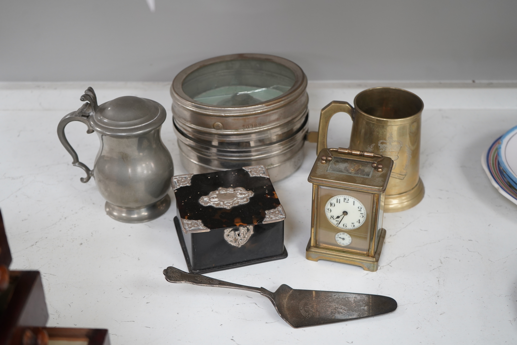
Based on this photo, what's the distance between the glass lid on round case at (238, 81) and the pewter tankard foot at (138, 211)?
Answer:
220 mm
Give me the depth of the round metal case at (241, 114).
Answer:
847 mm
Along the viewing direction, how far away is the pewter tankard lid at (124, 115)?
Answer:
795 mm
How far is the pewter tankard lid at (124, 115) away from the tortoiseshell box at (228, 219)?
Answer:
164 mm
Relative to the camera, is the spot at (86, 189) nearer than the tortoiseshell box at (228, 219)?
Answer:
no
